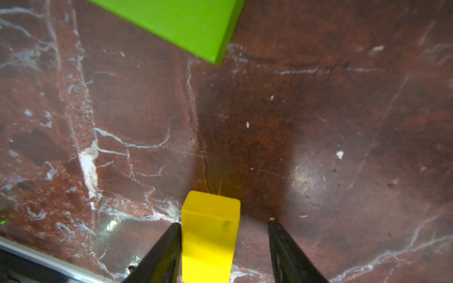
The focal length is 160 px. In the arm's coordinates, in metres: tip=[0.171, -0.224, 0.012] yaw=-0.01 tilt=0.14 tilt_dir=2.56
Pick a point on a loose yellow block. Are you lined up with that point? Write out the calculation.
Loose yellow block: at (208, 235)
Where the gripper would land: (225, 230)
Error right in the image ≈ -0.008 m
Error up in the image ≈ 0.008 m, after correcting for the viewing angle (in raw pixels, the point is below the landing spot)
Image right, in the arm's axes = (cos(yaw), sin(yaw)) = (cos(-0.01), sin(-0.01)) = (1.000, -0.010)
Image up, in the arm's axes = (-sin(yaw), cos(yaw)) = (0.010, 1.000)
Move = error right × image right + error up × image up = -0.008 × (1.000, -0.010) + 0.008 × (0.010, 1.000) = (-0.008, 0.008) m
Goal = tip + move = (0.171, -0.224) + (-0.008, 0.008) = (0.163, -0.216) m
Distance to move = √((-0.008)² + 0.008²) = 0.011 m
Lined up (within 0.02 m)? 0.011 < 0.02, so yes
